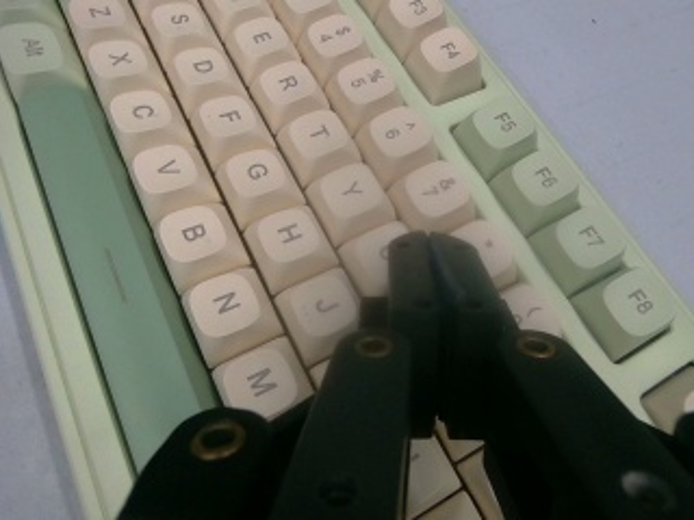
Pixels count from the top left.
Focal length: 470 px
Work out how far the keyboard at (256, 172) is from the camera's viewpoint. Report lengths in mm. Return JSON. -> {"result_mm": 118}
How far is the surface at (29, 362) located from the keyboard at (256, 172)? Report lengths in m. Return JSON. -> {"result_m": 0.074}
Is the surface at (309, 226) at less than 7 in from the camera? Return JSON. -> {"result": true}
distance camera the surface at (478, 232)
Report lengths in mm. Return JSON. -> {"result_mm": 111}
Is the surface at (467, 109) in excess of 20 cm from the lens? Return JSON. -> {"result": false}
